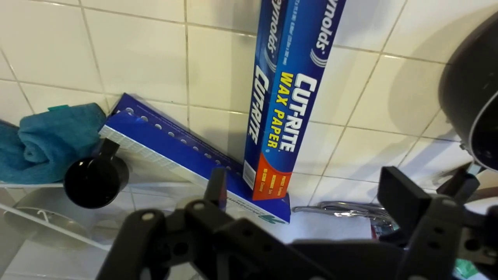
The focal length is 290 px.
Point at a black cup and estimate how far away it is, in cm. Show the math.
Location: (96, 180)
Endpoints: (82, 158), (116, 197)
Size in pixels = sqrt((116 - 82)^2 + (197 - 158)^2) = 52 px
True size: about 7.6 cm
Depth = focal length * true size / size in pixels = 290 * 7.6 / 52 = 42.4 cm
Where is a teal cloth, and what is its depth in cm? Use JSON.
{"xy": [51, 144], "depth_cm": 42.0}
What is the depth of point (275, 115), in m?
0.310
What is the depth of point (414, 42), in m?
0.311
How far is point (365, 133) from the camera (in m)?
0.406
